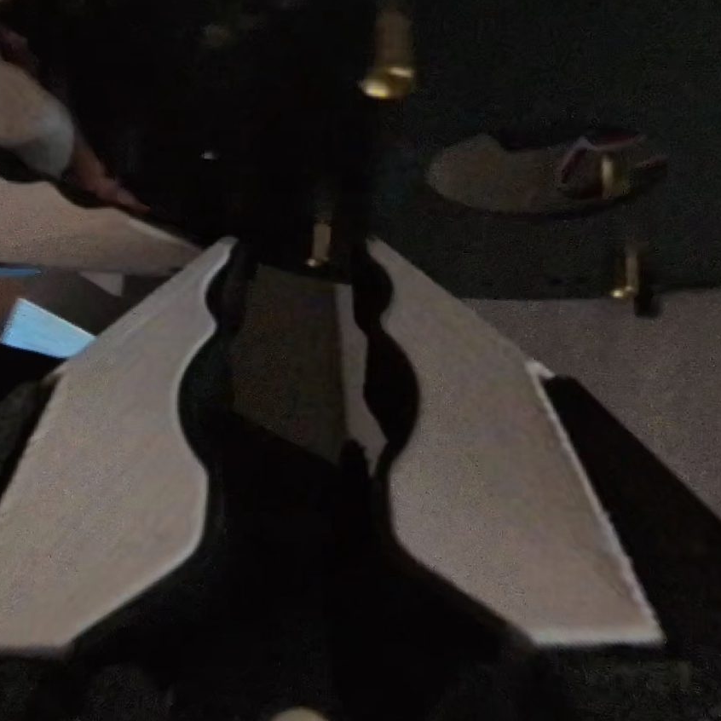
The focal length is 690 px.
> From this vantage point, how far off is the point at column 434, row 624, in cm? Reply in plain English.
The camera is separated from the point at column 434, row 624 by 7.2 cm.
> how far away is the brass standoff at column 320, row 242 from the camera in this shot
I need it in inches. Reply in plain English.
Seen from the camera, the brass standoff at column 320, row 242 lies at a depth of 5.8 in.
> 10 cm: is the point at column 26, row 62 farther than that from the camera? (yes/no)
yes
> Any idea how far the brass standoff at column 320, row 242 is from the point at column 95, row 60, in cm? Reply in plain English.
A straight line from the brass standoff at column 320, row 242 to the point at column 95, row 60 would be 6.5 cm long.
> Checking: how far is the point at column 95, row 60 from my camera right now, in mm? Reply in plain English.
The depth of the point at column 95, row 60 is 91 mm.
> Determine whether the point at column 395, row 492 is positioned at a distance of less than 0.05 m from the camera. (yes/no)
no
